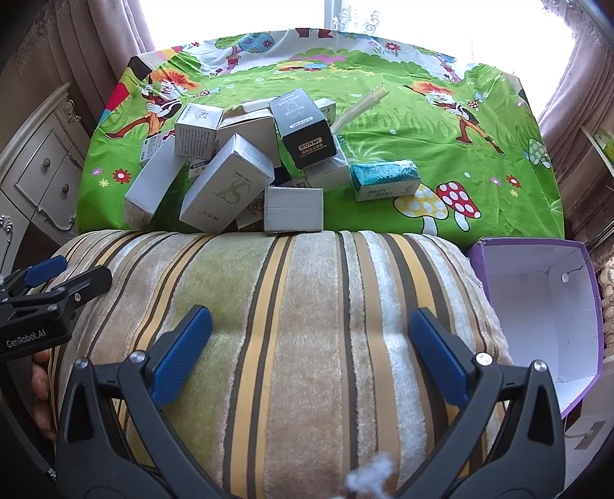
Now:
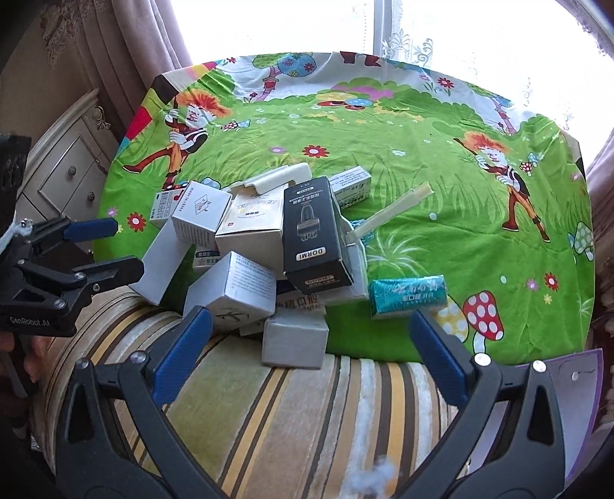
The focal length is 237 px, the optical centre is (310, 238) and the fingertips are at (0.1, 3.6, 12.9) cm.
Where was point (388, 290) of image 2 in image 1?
[366, 169]
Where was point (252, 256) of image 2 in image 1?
[250, 141]
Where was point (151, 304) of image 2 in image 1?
[143, 230]
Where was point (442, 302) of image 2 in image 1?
[416, 177]
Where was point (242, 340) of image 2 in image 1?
[240, 233]
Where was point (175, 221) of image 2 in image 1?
[177, 128]
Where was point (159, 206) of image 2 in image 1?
[148, 148]
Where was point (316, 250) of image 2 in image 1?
[305, 119]
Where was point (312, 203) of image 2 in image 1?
[295, 101]
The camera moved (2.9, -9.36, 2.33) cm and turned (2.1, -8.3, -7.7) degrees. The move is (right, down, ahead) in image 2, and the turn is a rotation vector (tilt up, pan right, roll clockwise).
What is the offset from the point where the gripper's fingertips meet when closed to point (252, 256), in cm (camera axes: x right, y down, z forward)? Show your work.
In image 1: (250, 141)
Lens distortion: too large to triangulate
Depth ~ 17.6 cm
Right of the camera = (x - centre x) * depth / focal length = (252 - 310) * 17.6 / 237 = -4.3 cm
Down from the camera = (y - centre y) * depth / focal length = (256 - 238) * 17.6 / 237 = 1.3 cm
Offset = (right, down, depth) - fingertips = (-4.3, 1.3, 17.6) - (0.1, 3.6, 12.9) = (-4.4, -2.3, 4.7) cm
Would the fingertips close on that exact spot? no
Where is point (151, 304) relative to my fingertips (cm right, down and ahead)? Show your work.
In image 1: (143, 230)
Lens distortion: too large to triangulate
Depth ~ 20.4 cm
Right of the camera ~ -17.1 cm
Down from the camera ~ 7.1 cm
Offset = (right, down, depth) - fingertips = (-17.1, 7.1, 20.4) - (0.1, 3.6, 12.9) = (-17.2, 3.5, 7.5) cm
Would the fingertips close on that exact spot? no
